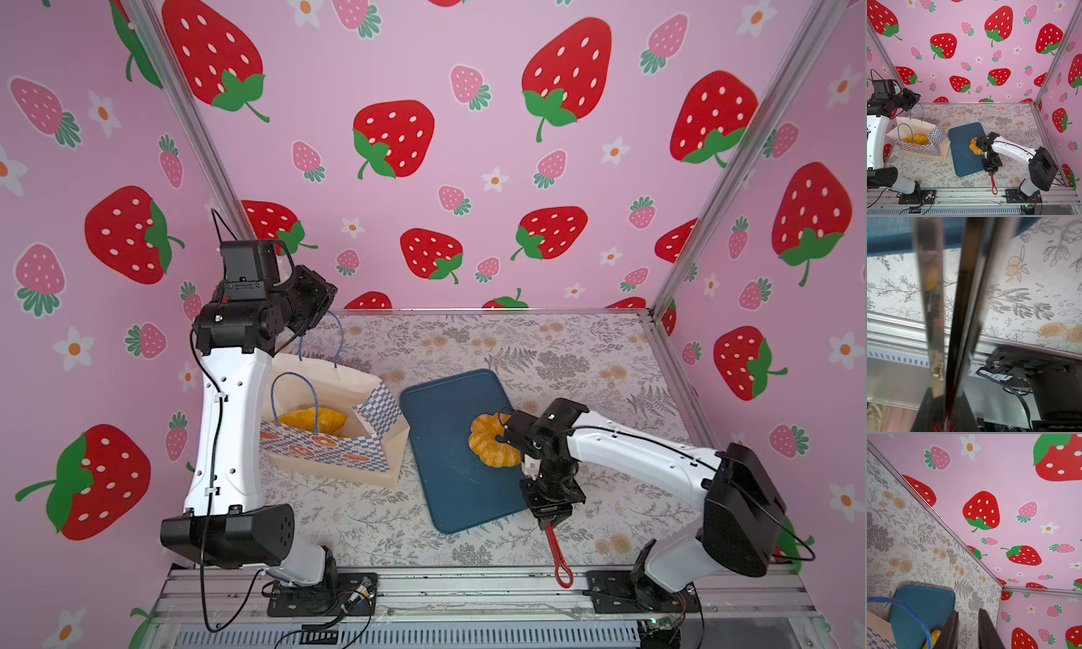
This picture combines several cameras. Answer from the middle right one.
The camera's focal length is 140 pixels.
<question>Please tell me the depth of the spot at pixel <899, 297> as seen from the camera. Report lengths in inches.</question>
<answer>Roughly 5.9 inches</answer>
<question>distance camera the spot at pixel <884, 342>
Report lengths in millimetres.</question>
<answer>Roughly 216 millimetres</answer>
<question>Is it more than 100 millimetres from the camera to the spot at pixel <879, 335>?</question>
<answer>Yes</answer>
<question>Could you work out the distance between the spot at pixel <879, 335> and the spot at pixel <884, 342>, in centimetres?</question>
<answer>Roughly 1.9 centimetres</answer>
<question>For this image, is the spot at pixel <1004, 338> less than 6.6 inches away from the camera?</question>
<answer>No</answer>
